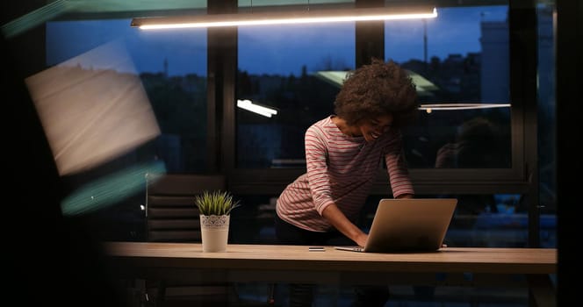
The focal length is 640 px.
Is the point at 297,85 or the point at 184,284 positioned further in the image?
the point at 297,85

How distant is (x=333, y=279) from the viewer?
6.33 ft

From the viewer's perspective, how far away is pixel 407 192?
2666mm

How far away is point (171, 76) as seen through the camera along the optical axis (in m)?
4.72

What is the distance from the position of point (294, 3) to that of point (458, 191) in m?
1.70

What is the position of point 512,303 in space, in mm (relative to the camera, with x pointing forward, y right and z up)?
(2500, 867, -591)

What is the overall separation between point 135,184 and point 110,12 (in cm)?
127

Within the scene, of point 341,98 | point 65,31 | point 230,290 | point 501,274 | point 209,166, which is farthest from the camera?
point 209,166

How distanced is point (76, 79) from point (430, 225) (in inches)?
81.1

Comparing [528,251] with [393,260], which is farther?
[528,251]

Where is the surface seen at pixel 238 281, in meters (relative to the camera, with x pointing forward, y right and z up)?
(2.03, -0.17, -0.41)

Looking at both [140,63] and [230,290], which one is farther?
[140,63]

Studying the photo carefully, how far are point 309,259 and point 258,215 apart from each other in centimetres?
252

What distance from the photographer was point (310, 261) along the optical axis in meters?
1.92

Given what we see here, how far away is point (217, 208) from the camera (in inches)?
89.0

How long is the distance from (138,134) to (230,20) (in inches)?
72.1

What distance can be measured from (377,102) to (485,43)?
1.96m

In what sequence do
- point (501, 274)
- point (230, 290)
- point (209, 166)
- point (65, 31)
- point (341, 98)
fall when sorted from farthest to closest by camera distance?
point (209, 166), point (65, 31), point (341, 98), point (230, 290), point (501, 274)

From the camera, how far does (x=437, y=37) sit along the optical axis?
14.4ft

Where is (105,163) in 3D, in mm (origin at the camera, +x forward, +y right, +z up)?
(4496, -1311, -71)

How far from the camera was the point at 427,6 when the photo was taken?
3.14 metres

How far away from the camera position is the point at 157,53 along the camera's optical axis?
4770 mm

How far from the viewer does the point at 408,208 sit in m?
2.01
